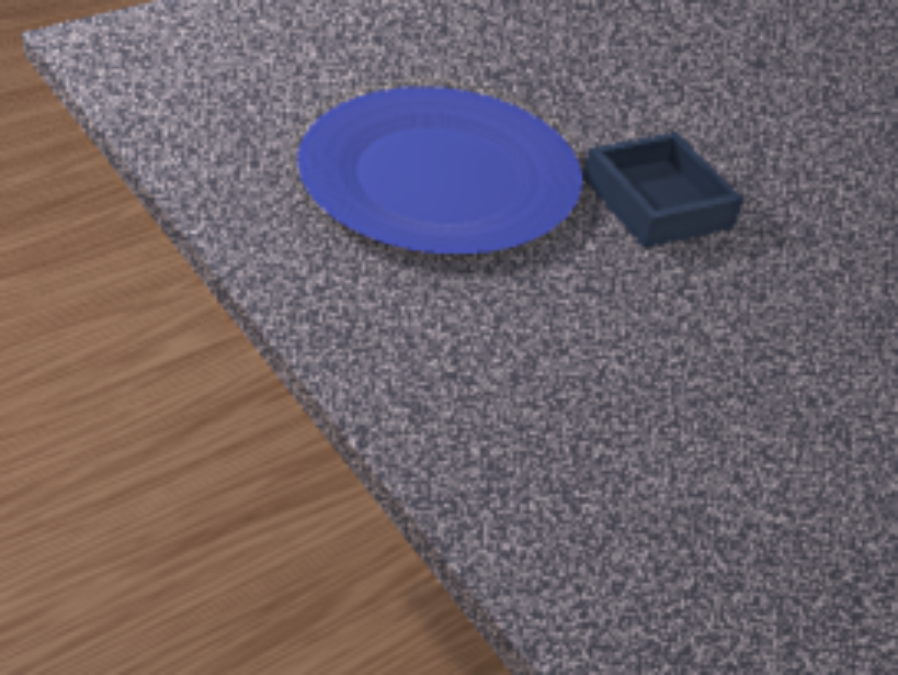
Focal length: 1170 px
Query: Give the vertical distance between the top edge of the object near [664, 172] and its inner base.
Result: 2.5 cm.
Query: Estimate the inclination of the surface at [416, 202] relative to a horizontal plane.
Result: 1°.
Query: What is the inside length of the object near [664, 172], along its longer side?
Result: 9.0 cm.
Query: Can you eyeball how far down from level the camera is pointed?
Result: 43°.
